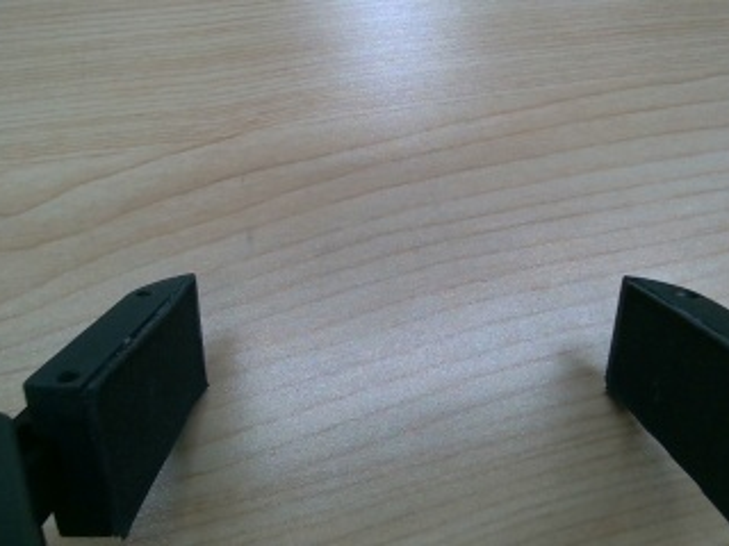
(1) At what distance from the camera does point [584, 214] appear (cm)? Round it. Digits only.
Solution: 12
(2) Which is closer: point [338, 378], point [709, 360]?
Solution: point [709, 360]
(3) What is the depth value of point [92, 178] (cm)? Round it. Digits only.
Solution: 12
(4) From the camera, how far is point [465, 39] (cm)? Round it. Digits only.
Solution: 15
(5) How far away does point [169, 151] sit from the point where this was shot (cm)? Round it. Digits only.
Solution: 13
